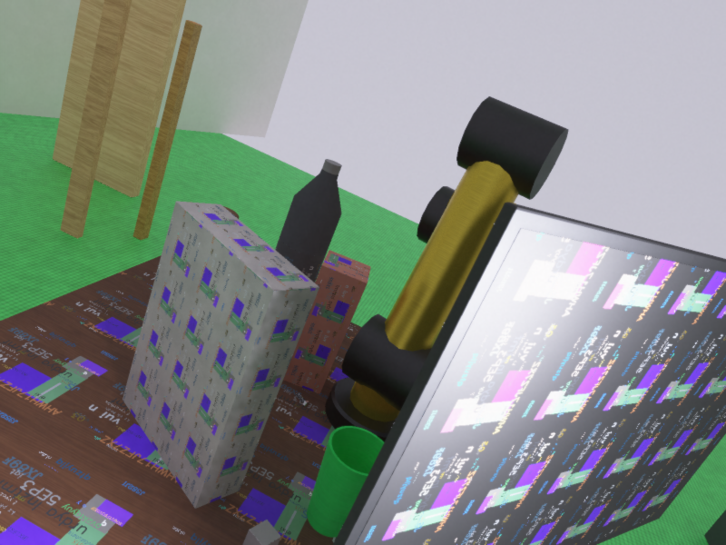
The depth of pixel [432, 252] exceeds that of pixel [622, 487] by 19 cm.
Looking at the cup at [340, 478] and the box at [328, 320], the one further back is the box.
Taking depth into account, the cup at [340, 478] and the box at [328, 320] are 28 cm apart.
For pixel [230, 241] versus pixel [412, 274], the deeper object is pixel [412, 274].
